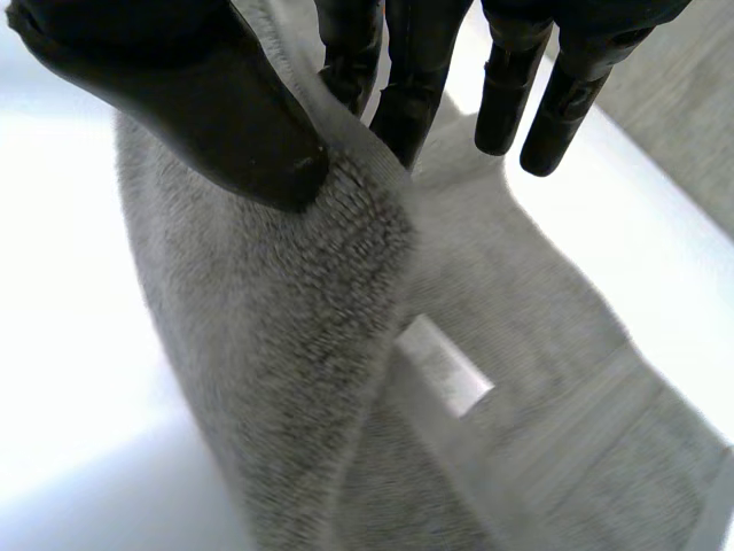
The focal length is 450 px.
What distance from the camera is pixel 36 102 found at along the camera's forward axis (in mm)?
284

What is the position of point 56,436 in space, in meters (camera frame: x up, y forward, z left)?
(-0.073, 0.198, 0.136)

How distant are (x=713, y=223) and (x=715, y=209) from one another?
0.060ft

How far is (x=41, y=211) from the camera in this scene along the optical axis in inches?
9.78

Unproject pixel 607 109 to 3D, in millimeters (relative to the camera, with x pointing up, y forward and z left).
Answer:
(243, 671, -366)

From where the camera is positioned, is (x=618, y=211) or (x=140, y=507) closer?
(x=140, y=507)

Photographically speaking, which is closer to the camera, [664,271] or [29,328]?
[29,328]

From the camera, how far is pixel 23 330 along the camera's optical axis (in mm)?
216

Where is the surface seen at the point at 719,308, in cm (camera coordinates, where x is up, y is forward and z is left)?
(-3.5, 43.4, -34.6)

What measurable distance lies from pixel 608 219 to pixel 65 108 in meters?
0.462

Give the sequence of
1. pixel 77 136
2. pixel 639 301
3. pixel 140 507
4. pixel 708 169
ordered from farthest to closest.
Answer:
pixel 708 169
pixel 639 301
pixel 77 136
pixel 140 507

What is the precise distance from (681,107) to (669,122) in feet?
0.072

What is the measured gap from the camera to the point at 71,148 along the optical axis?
27.5 cm

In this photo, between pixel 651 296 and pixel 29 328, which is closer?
pixel 29 328

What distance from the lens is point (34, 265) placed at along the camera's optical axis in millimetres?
233

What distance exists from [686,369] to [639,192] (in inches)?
10.10

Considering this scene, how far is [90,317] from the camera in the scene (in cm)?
22.7

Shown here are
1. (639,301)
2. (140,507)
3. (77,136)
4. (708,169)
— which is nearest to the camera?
(140,507)

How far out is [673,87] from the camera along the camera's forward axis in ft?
1.977

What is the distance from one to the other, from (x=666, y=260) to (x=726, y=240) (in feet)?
0.661

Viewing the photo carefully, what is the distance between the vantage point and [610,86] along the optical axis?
0.661 m

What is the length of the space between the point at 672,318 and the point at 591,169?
0.639ft

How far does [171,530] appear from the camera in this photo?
193 mm
